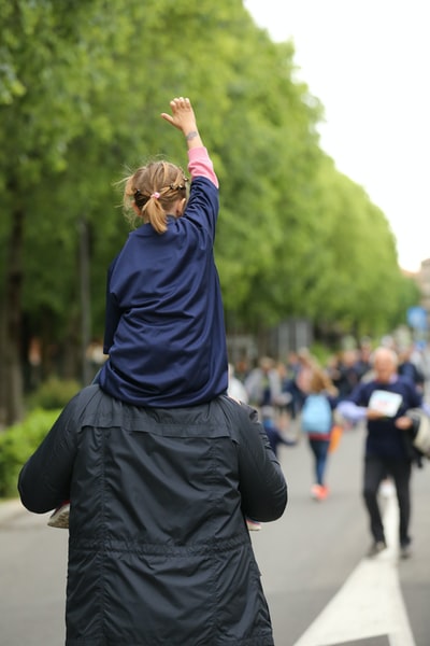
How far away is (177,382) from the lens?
3.23 meters

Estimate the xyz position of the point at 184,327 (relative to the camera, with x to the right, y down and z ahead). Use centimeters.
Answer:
(-8, 1, 327)

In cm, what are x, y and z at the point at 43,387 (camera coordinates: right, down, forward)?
(-352, 131, 2631)

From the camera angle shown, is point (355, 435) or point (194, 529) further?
point (355, 435)

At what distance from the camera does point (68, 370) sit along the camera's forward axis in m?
31.9

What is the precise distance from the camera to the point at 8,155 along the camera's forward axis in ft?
64.1

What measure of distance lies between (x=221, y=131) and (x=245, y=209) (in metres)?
3.28

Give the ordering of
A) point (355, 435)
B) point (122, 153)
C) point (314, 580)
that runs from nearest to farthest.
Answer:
1. point (314, 580)
2. point (122, 153)
3. point (355, 435)

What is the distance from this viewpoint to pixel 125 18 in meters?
17.4

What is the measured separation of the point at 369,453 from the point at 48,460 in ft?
23.4

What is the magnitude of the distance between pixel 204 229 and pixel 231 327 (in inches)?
1479

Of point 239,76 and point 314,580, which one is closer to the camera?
point 314,580

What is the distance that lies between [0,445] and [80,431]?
11.0 metres

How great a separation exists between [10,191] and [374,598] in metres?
16.1

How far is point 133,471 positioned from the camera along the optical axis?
3205 millimetres

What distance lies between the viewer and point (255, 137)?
92.9 feet

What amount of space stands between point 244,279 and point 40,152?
1436cm

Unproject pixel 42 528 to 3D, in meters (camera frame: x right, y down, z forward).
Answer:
(-1.64, 1.94, 12.15)

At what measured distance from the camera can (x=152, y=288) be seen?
3285 millimetres

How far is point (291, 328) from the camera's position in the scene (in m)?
64.4

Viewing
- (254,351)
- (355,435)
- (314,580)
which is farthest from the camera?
(254,351)

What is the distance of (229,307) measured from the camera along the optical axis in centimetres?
3459

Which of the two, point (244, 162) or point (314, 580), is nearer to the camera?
point (314, 580)
